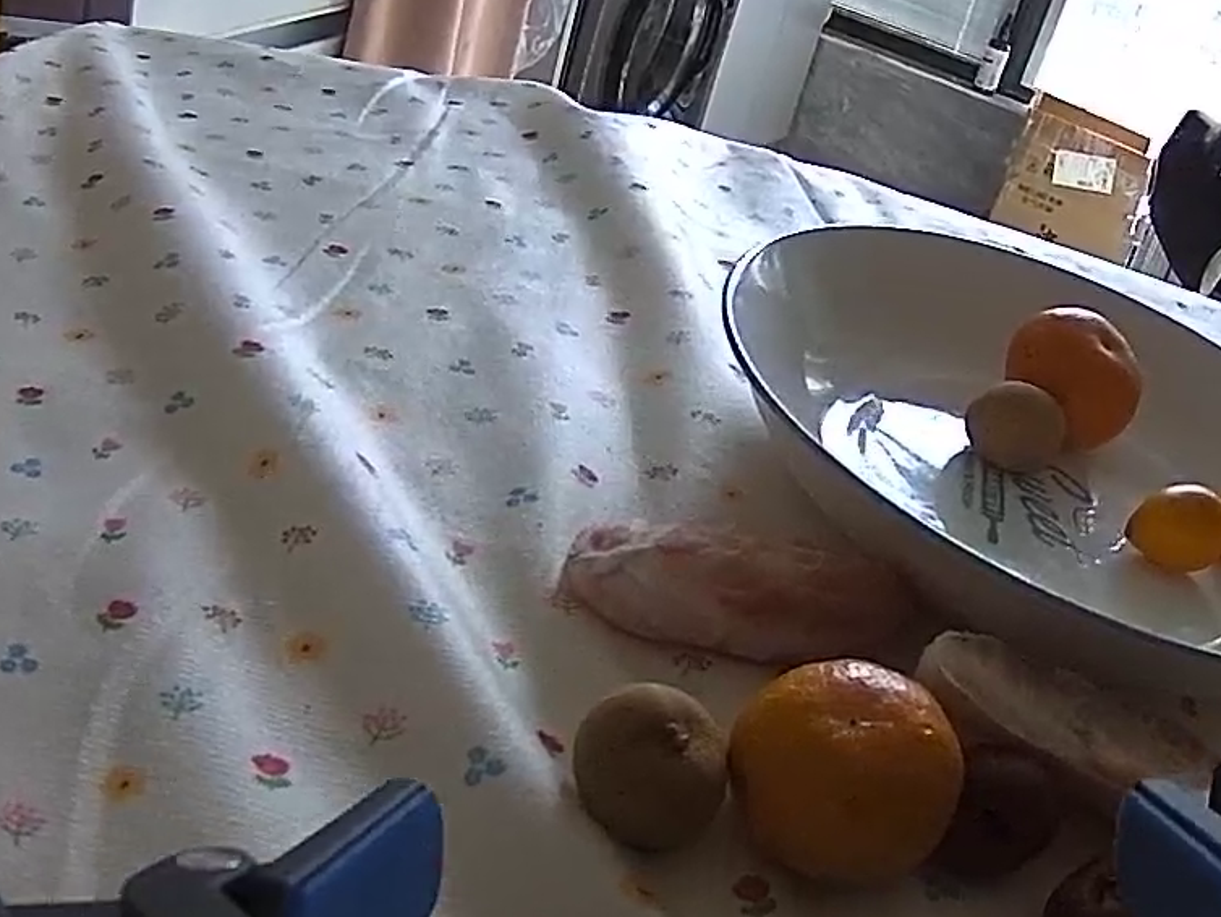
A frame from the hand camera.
### I want a half-size crop that includes the white plate located at x=865, y=332. Which half do I discard, right or left?
Left.

### To protect a centred gripper from the white plate located at x=865, y=332, on which side should a bumper pad go, right or left?
Right.

